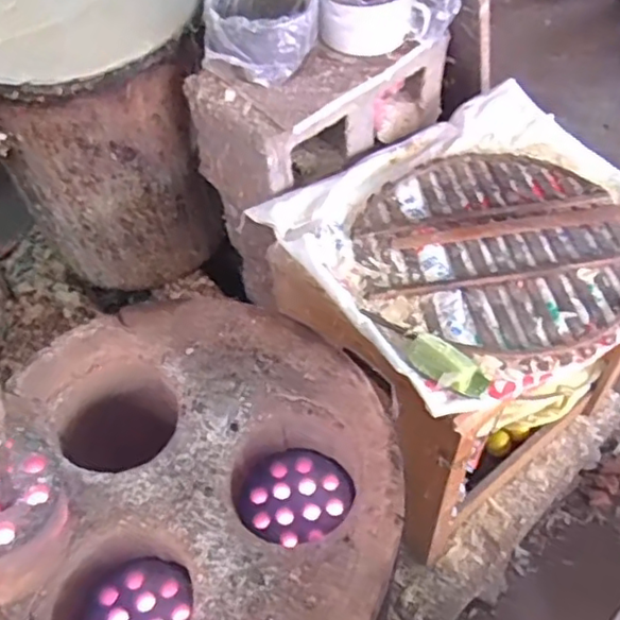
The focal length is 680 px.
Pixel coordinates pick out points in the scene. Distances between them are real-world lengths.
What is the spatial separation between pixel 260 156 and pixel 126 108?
21.3 centimetres

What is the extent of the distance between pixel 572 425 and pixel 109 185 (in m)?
0.92

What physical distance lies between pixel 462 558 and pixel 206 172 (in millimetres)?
761

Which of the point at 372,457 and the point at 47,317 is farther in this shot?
the point at 47,317

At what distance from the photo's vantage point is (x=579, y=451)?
1236mm

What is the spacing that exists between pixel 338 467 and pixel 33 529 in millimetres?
287

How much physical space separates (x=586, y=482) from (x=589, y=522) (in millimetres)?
76

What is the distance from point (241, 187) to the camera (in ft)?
3.40

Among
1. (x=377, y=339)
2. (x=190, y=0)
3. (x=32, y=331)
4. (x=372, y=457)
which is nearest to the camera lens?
(x=372, y=457)

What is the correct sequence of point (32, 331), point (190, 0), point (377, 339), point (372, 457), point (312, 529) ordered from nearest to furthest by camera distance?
point (372, 457) → point (312, 529) → point (377, 339) → point (190, 0) → point (32, 331)

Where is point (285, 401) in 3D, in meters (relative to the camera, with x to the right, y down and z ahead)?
(-0.022, 0.082, 0.605)

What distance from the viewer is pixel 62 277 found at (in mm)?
1314

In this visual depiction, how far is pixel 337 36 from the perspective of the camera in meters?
0.95

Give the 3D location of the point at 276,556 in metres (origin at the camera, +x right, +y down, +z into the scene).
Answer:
(-0.026, 0.189, 0.525)

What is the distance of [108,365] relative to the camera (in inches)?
25.00

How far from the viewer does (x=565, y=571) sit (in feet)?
4.20

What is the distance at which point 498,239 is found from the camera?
902 millimetres

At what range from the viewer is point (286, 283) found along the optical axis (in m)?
0.93

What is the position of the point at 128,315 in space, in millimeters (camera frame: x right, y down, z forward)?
(-170, 5, 638)

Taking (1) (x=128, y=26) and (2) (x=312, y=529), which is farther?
(1) (x=128, y=26)

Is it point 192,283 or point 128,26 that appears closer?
point 128,26

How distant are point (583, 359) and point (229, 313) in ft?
1.39

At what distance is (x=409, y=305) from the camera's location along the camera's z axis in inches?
33.14
